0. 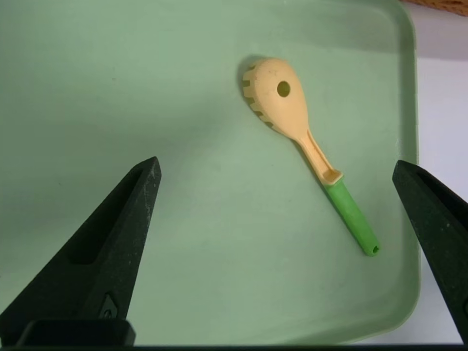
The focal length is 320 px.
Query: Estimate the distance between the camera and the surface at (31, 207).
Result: ~18.1 cm
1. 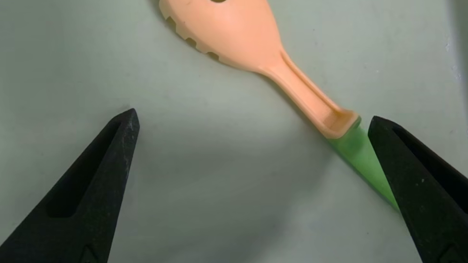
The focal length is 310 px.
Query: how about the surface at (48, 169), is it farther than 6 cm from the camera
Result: yes
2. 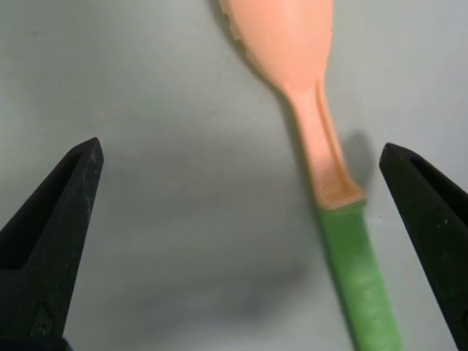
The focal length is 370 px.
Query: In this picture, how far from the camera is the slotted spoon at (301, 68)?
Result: ~12.5 cm
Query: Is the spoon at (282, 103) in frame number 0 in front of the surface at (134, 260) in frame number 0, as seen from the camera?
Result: no
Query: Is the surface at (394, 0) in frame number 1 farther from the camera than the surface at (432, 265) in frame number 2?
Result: yes
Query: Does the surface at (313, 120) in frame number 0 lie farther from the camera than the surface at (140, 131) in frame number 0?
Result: yes
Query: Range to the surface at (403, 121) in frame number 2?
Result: ~13.9 cm
